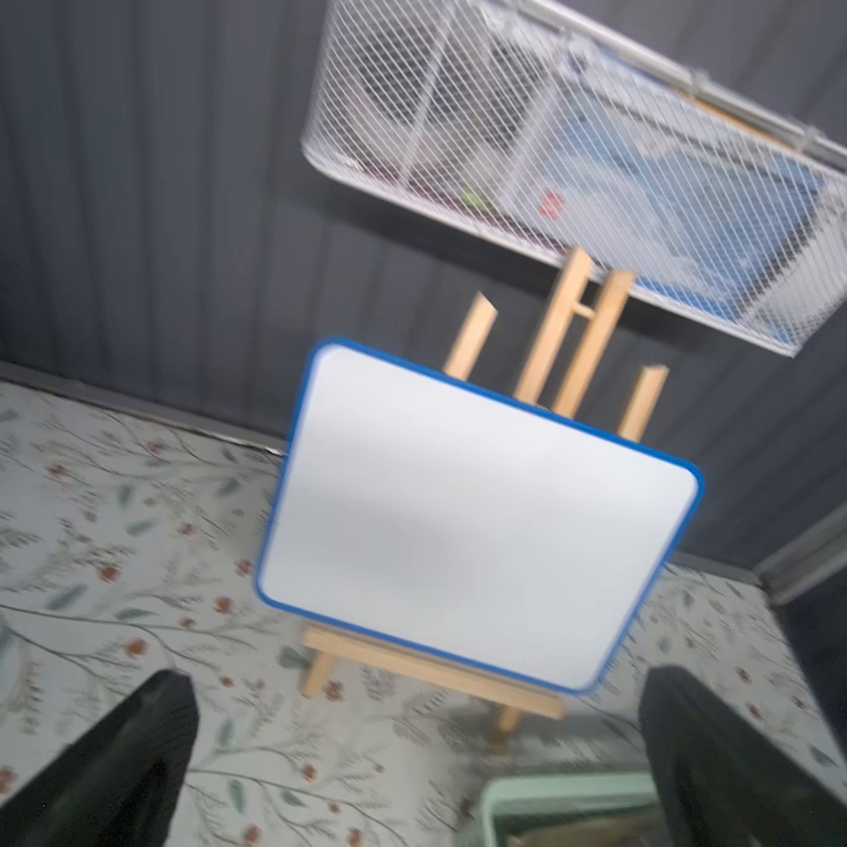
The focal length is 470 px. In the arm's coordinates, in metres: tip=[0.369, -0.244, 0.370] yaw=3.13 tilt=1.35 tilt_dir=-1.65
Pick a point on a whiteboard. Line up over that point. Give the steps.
Whiteboard: at (472, 527)
Going straight down, the gripper lands: below the picture
Gap right in the picture: about 0.098 m
Gap up in the picture: about 0.186 m
Picture right, in the arm's axes = (cos(yaw), sin(yaw)) = (cos(3.13), sin(3.13)) = (-1.000, 0.012)
Picture up, in the arm's axes = (-sin(yaw), cos(yaw)) = (-0.012, -1.000)
Move = gap right * picture right + gap up * picture up = 0.098 * (-1.000, 0.012) + 0.186 * (-0.012, -1.000) = (-0.100, -0.185) m
Goal = tip + move = (0.369, -0.244) + (-0.100, -0.185) = (0.269, -0.429) m
Distance to move = sqrt((-0.100)^2 + (-0.185)^2) = 0.210 m
Lined up already (within 0.02 m)? 0.210 >= 0.02, so no
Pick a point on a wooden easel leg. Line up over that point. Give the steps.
Wooden easel leg: at (322, 665)
Going straight down, the gripper lands: below the picture
Gap right in the picture: about 0.015 m
Gap up in the picture: about 0.142 m
Picture right, in the arm's axes = (cos(yaw), sin(yaw)) = (cos(3.13), sin(3.13)) = (-1.000, 0.012)
Picture up, in the arm's axes = (-sin(yaw), cos(yaw)) = (-0.012, -1.000)
Move = gap right * picture right + gap up * picture up = 0.015 * (-1.000, 0.012) + 0.142 * (-0.012, -1.000) = (-0.017, -0.142) m
Goal = tip + move = (0.369, -0.244) + (-0.017, -0.142) = (0.352, -0.386) m
Distance to move = sqrt((-0.017)^2 + (-0.142)^2) = 0.143 m
Lined up already (within 0.02 m)? 0.143 >= 0.02, so no
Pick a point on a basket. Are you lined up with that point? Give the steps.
Basket: at (491, 113)
Going straight down, the gripper lands: below the picture
Gap right in the picture: about 0.033 m
Gap up in the picture: about 0.303 m
Picture right, in the arm's axes = (cos(yaw), sin(yaw)) = (cos(3.13), sin(3.13)) = (-1.000, 0.012)
Picture up, in the arm's axes = (-sin(yaw), cos(yaw)) = (-0.012, -1.000)
Move = gap right * picture right + gap up * picture up = 0.033 * (-1.000, 0.012) + 0.303 * (-0.012, -1.000) = (-0.037, -0.303) m
Goal = tip + move = (0.369, -0.244) + (-0.037, -0.303) = (0.332, -0.547) m
Distance to move = sqrt((-0.037)^2 + (-0.303)^2) = 0.305 m
Lined up (within 0.02 m)? 0.305 >= 0.02, so no
